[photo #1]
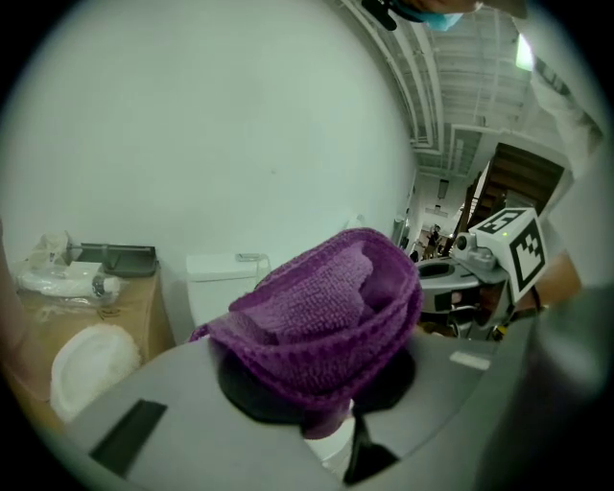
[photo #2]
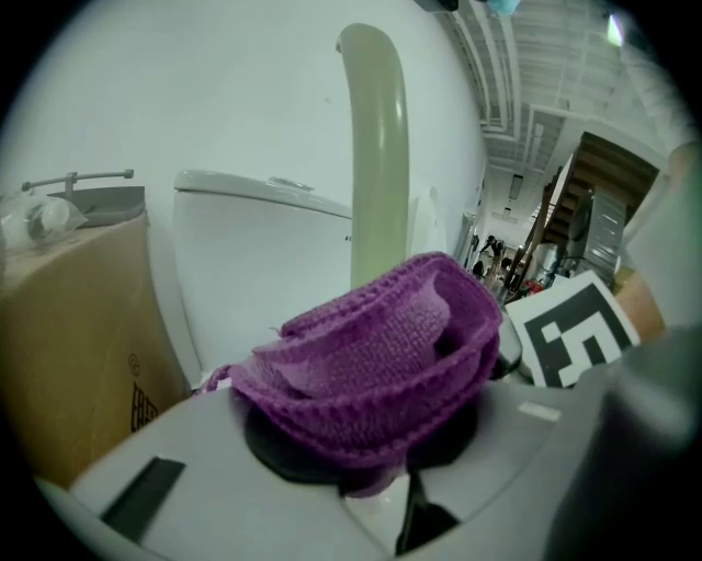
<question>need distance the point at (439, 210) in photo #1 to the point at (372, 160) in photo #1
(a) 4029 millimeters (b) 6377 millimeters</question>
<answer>(a) 4029 millimeters</answer>
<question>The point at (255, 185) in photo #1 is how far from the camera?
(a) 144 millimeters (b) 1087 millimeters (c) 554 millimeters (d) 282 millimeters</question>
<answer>(c) 554 millimeters</answer>
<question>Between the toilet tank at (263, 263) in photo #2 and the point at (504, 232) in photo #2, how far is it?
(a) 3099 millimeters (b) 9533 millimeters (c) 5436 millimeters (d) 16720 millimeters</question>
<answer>(c) 5436 millimeters</answer>
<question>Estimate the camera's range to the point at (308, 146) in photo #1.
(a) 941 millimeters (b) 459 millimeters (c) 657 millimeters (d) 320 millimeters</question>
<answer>(c) 657 millimeters</answer>
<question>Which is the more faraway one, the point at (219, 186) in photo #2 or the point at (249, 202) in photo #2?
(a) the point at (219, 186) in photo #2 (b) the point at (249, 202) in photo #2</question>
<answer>(b) the point at (249, 202) in photo #2</answer>
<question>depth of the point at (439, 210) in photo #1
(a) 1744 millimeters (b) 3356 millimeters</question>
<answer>(b) 3356 millimeters</answer>
